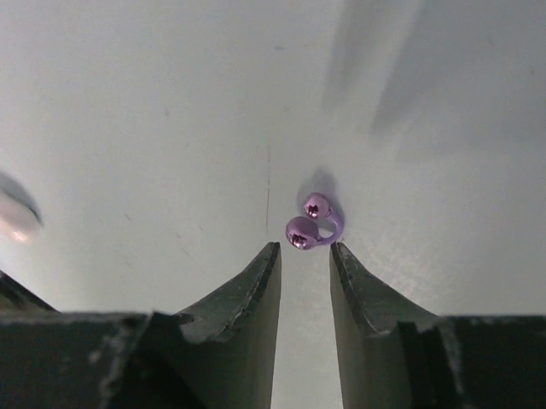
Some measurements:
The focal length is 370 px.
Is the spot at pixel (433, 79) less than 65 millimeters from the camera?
no
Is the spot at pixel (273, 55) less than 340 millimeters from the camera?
yes
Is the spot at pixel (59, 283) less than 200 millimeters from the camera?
no
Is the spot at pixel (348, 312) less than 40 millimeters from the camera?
no
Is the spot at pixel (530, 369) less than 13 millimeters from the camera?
no
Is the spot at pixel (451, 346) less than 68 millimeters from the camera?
yes
